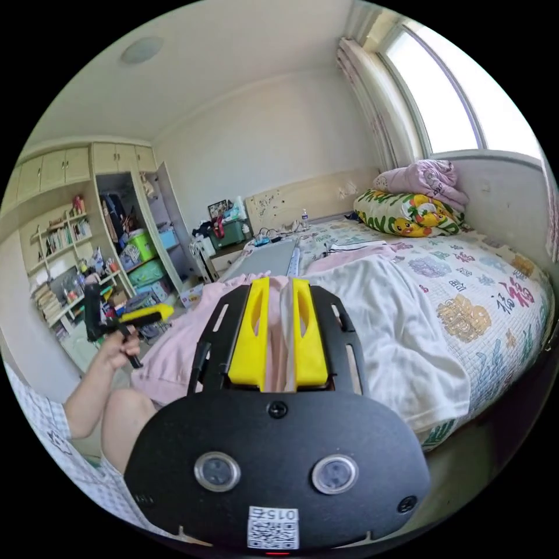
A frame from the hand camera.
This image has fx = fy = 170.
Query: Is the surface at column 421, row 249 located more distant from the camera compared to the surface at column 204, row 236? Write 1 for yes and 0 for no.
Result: 0
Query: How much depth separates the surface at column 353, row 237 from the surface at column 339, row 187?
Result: 0.94m
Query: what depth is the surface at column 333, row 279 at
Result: 0.45m
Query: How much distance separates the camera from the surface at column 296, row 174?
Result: 2.34m
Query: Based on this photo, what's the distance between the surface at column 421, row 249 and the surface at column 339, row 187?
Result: 2.03m
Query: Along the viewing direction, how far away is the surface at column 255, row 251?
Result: 1.91m
